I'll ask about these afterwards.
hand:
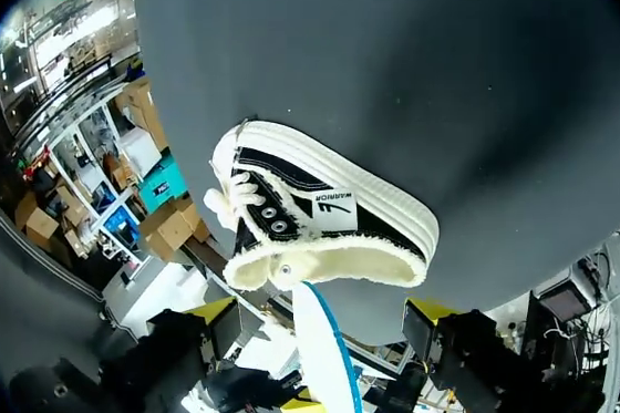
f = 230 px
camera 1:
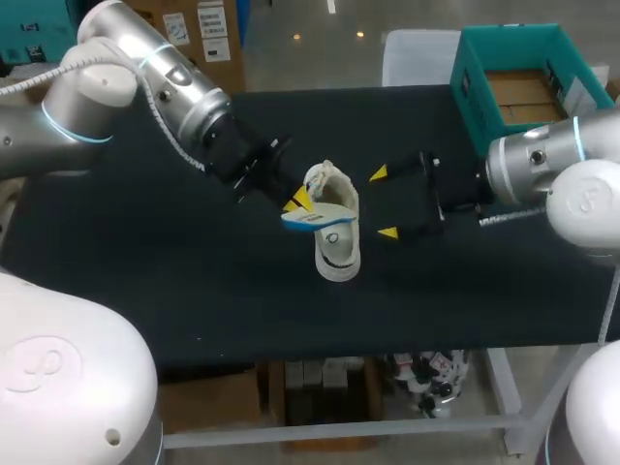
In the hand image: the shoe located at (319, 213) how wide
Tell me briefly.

The shoe located at (319, 213) measures 130 mm across.

